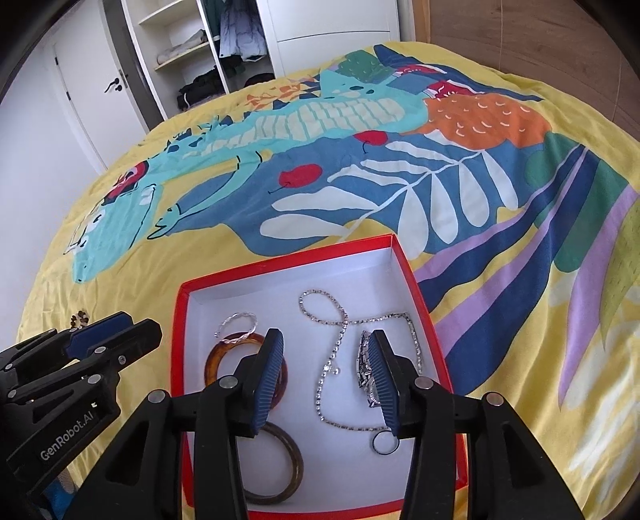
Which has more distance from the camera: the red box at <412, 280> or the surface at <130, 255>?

The surface at <130, 255>.

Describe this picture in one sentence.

Black robot grippers reach over a shallow white box with a red rim that holds a few pieces of jewelry and sits on a colorful yellow bedspread.

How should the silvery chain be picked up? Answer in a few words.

Gently, without tugging or tangling it.

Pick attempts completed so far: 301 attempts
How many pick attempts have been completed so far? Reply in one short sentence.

301 attempts have been completed so far.

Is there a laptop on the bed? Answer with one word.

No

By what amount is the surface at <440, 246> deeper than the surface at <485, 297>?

4 centimeters.

